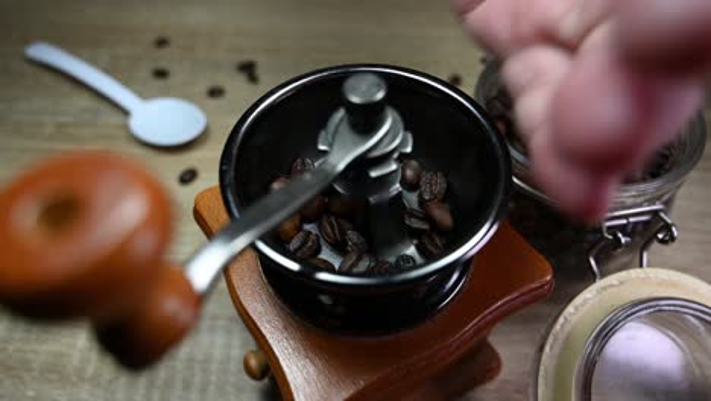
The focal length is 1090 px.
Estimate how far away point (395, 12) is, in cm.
62.5
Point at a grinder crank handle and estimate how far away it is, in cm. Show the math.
Location: (278, 205)
Edges: (189, 278), (391, 114)
Size in the image = sqrt((391 - 189)^2 + (278 - 114)^2) = 260 px
Actual size: about 7.9 cm
Distance from the camera = focal length * actual size / size in the image = 1090 * 7.9 / 260 = 33.1 cm
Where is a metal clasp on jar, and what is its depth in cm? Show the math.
Location: (623, 239)
Edges: (588, 254), (669, 217)
Size in the image = sqrt((669 - 588)^2 + (254 - 217)^2) = 89 px
Actual size: about 3.8 cm
Distance from the camera = focal length * actual size / size in the image = 1090 * 3.8 / 89 = 46.5 cm
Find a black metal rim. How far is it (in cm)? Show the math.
Location: (371, 280)
Edges: (222, 152), (505, 201)
Size in the image = sqrt((505 - 222)^2 + (201 - 152)^2) = 287 px
Actual size: about 10.2 cm
Distance from the camera = focal length * actual size / size in the image = 1090 * 10.2 / 287 = 38.7 cm
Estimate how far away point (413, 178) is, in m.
0.438
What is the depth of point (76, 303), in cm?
27.7
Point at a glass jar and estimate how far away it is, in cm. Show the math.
Location: (623, 211)
Edges: (474, 96), (675, 227)
Size in the image = sqrt((675 - 474)^2 + (227 - 96)^2) = 240 px
Actual size: about 10.7 cm
Distance from the camera = focal length * actual size / size in the image = 1090 * 10.7 / 240 = 48.6 cm
